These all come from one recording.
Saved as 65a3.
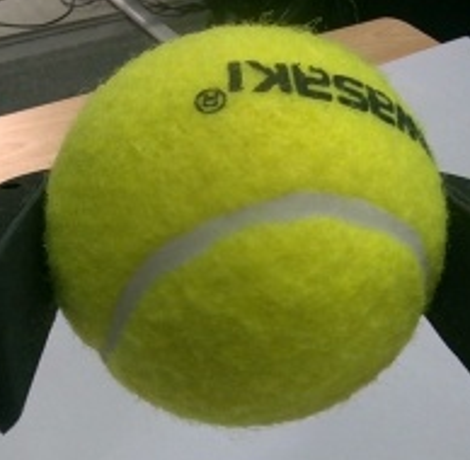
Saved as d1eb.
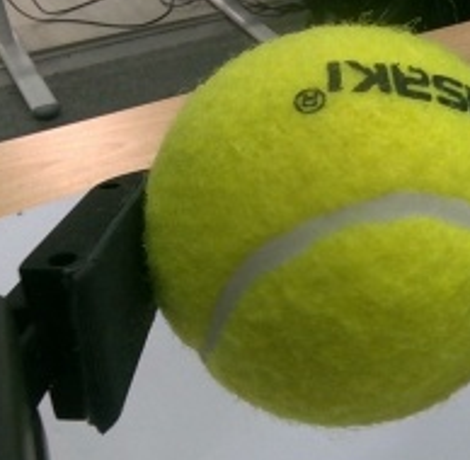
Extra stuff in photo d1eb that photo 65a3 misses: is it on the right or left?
left
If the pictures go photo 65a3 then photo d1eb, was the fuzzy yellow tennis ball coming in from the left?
yes
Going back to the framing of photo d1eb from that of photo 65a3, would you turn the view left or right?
left
